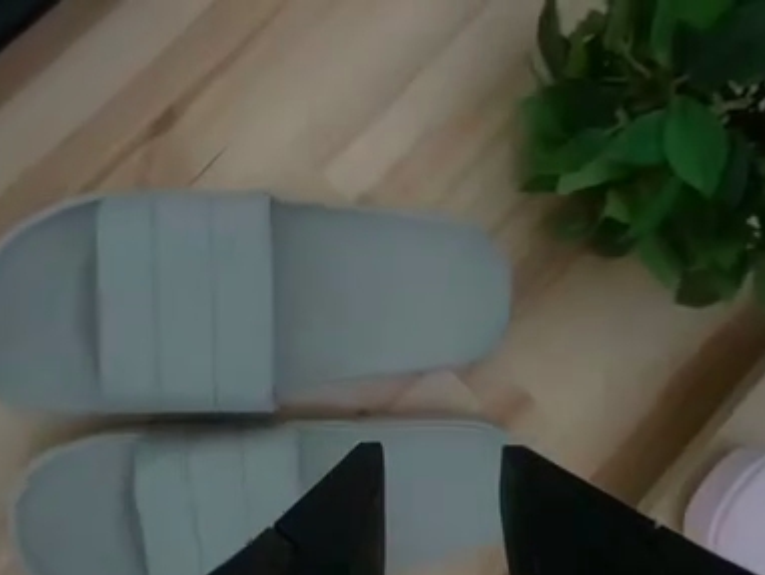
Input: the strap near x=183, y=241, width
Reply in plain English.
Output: That'd be about 70 millimetres.
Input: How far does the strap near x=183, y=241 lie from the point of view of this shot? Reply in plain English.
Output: 262 millimetres from the camera.
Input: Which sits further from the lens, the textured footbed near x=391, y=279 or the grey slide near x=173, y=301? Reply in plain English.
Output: It's the textured footbed.
